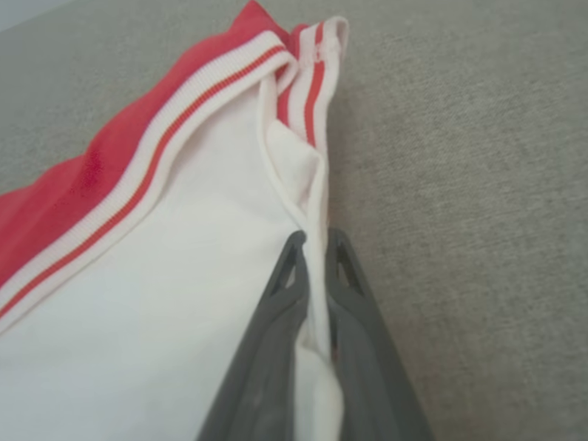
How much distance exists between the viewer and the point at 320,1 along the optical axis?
0.524 ft

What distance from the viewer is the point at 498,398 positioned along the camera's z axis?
81mm

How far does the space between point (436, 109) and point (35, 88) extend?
0.202 meters

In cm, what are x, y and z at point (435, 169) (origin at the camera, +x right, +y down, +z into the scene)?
(4.3, -1.5, 10.7)

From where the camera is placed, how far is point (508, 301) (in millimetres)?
88

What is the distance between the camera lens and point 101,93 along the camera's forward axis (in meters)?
0.178

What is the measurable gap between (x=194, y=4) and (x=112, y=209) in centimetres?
12.9

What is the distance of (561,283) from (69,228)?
150 mm

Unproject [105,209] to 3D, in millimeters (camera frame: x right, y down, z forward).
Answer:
(-63, -4, 128)

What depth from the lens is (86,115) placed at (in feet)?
0.566

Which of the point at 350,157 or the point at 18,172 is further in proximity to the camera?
the point at 18,172

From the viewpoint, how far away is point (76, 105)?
17.8 centimetres

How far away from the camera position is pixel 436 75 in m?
0.122

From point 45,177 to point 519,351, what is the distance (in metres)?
0.168

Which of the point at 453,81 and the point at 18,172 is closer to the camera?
the point at 453,81

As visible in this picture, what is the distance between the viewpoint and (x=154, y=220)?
0.126 metres

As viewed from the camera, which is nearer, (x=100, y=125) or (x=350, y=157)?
(x=350, y=157)

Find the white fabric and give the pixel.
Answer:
(137,291)
